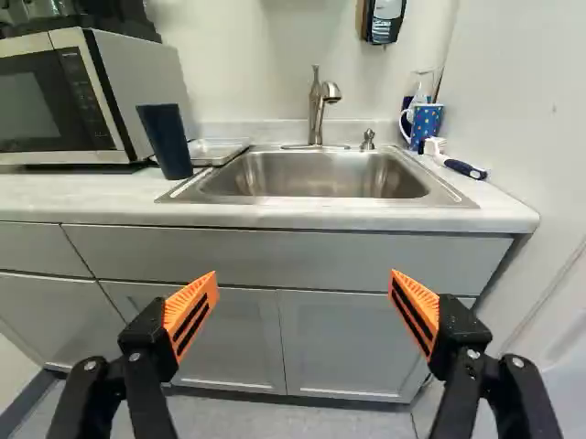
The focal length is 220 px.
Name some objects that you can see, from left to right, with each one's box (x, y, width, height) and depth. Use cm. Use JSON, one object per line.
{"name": "gray cabinet", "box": [63, 224, 449, 71], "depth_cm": 42.6}
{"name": "gray cabinet", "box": [101, 282, 185, 112], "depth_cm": 62.4}
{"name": "dark blue cup", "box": [136, 103, 57, 77], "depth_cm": 49.4}
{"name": "stainless steel sink", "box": [158, 147, 317, 60], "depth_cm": 83.5}
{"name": "clear plastic tray", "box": [189, 137, 61, 29], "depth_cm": 78.8}
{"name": "gray cabinet", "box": [277, 290, 150, 112], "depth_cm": 59.9}
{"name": "silver faucet", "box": [309, 65, 33, 81], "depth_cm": 60.5}
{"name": "soap dispenser", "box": [359, 0, 48, 45], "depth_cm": 63.5}
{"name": "blue polka dot mug", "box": [399, 103, 45, 48], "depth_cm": 69.4}

